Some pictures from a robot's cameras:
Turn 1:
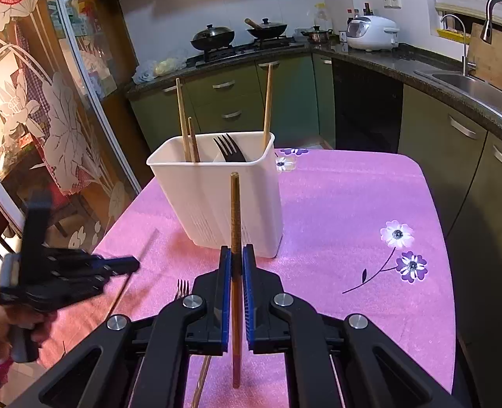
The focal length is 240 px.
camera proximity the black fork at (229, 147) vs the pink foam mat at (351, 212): black fork
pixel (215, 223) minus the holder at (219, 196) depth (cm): 4.0
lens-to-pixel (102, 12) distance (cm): 106.9
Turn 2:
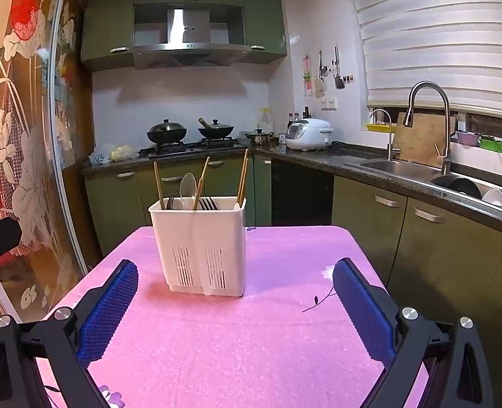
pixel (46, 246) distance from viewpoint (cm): 75.6
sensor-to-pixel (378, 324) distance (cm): 7.1
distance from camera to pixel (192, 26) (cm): 158.4
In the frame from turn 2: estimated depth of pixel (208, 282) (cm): 38.1
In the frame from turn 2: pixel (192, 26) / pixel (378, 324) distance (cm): 221.2
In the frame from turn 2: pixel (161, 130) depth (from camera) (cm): 165.4
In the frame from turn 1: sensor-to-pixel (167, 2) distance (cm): 137.2
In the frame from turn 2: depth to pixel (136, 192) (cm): 156.9
